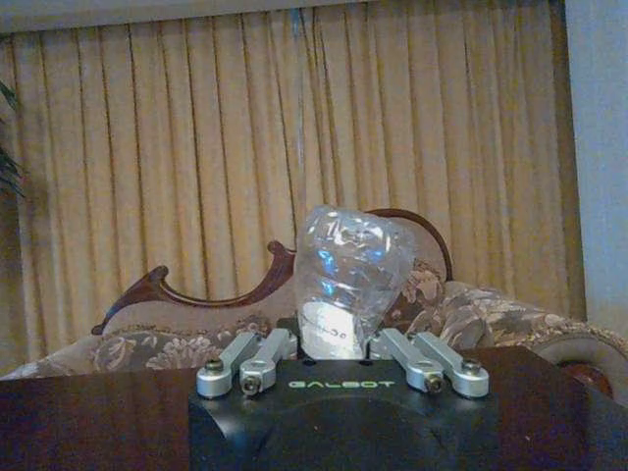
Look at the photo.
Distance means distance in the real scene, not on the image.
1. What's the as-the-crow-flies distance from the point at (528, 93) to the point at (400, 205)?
1.03 m
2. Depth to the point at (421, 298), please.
1.48 m
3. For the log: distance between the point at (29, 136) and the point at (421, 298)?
2.45 m
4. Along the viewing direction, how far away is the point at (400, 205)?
2.31 m
